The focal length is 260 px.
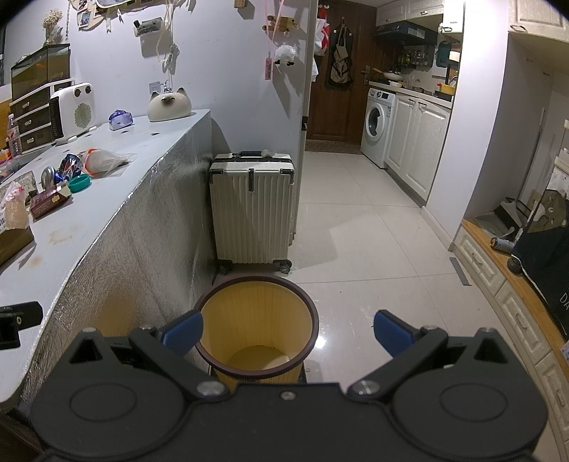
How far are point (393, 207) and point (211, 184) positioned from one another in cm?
146.0

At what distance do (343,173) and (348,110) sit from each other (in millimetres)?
1155

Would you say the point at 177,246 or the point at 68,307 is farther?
the point at 177,246

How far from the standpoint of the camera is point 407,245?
156.6 cm

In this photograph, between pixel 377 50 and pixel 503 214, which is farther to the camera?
pixel 377 50

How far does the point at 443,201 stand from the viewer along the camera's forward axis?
1.611m

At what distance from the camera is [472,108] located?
1.175 metres

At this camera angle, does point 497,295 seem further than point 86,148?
Yes

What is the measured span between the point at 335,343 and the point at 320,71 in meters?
2.919

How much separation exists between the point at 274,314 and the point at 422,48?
311.2cm

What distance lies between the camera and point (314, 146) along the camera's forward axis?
2973mm

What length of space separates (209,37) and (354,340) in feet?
4.644

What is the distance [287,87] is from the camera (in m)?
0.991

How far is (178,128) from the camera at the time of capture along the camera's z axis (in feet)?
2.367

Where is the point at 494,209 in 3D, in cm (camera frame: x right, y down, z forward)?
(134.5, -24.9, 136.1)

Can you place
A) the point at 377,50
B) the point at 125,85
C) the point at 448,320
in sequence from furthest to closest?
the point at 377,50 > the point at 448,320 > the point at 125,85

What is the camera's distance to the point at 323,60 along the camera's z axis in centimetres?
251.2

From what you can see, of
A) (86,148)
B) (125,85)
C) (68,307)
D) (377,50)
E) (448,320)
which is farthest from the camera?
(377,50)

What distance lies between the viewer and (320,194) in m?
2.010

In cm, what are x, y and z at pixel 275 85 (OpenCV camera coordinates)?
(-6.6, -69.1, 98.3)

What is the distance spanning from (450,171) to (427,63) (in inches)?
63.41

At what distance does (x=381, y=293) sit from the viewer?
1245 millimetres

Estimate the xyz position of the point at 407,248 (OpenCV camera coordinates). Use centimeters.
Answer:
(72.6, 0.7, 154.0)
